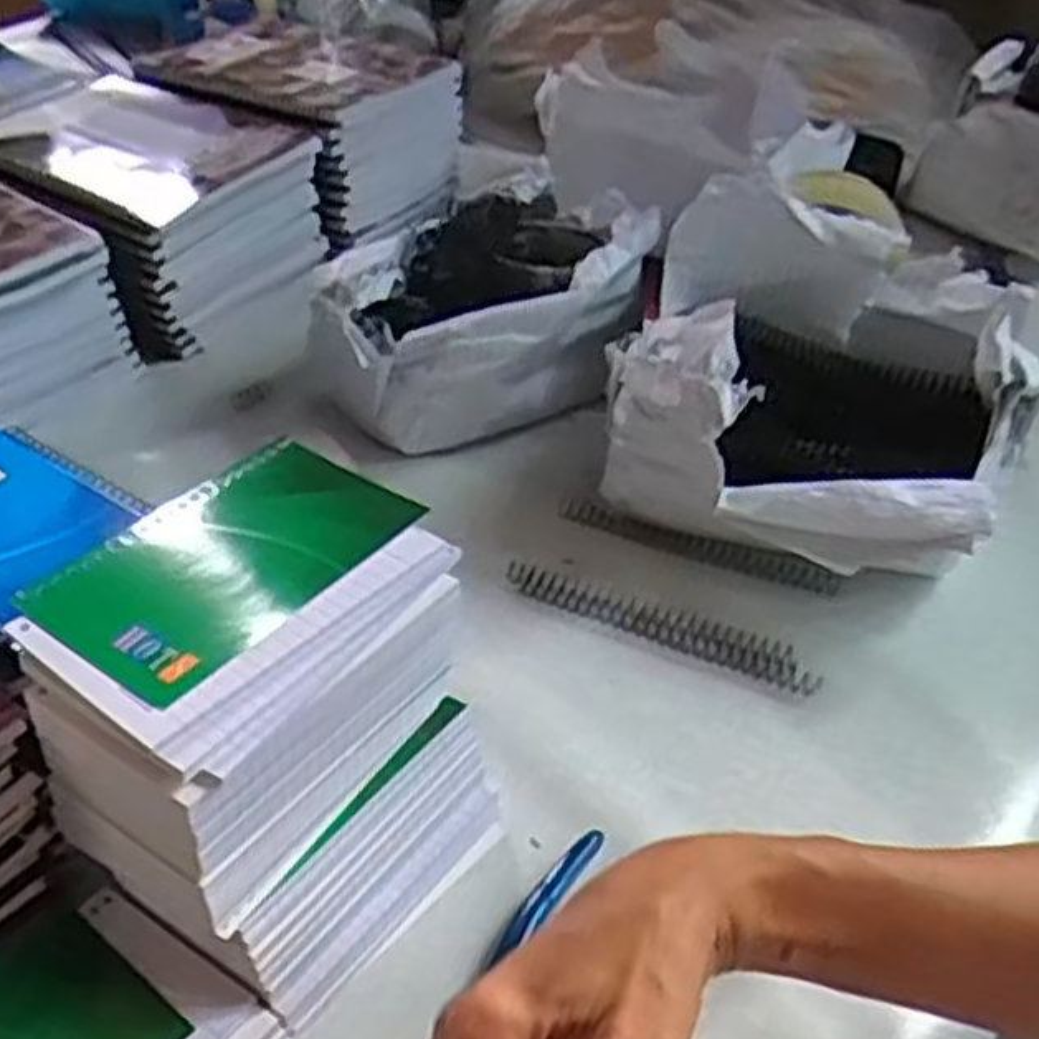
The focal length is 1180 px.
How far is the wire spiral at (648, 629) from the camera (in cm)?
58.7
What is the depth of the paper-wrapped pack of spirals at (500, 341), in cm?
70.9
